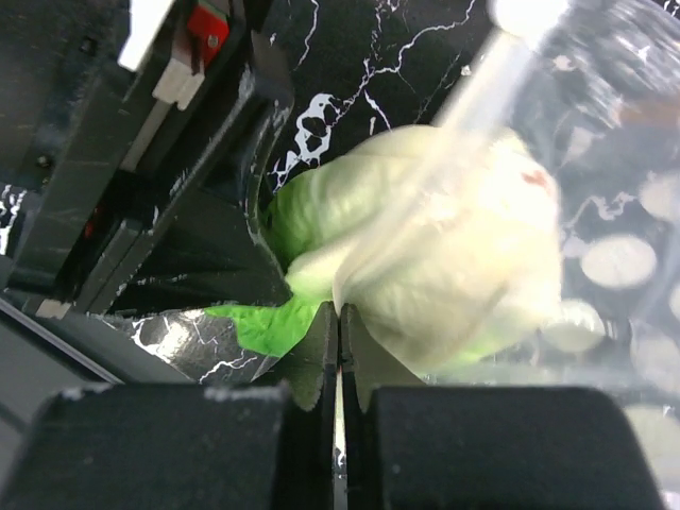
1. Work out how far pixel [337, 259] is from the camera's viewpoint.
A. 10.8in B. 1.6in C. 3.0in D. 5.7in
D
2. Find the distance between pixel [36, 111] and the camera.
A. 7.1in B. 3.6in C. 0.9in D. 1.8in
B
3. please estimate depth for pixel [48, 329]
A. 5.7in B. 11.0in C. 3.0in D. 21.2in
B
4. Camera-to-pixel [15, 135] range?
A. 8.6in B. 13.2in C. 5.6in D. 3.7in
D
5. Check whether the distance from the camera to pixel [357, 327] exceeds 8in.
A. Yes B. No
B
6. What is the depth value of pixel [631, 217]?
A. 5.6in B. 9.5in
B
